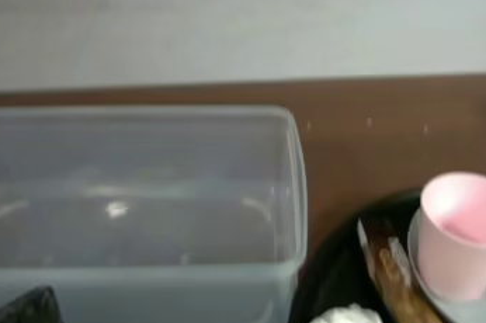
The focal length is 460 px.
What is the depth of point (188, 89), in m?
0.651
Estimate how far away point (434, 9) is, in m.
0.645
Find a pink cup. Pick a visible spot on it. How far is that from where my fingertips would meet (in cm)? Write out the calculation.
Where the fingertips would meet: pixel (281, 310), depth ≈ 9.5 cm
Pink cup: pixel (474, 216), depth ≈ 36.9 cm
Ahead = object depth - fingertip depth = 36.9 - 9.5 = 27.4 cm
Right of the fingertips ≈ 15.4 cm
Down from the fingertips ≈ 2.2 cm
Total distance = √(ahead² + right² + down²) = √(27.4² + 15.4² + 2.2²) = 31.5 cm
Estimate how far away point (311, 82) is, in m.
0.676
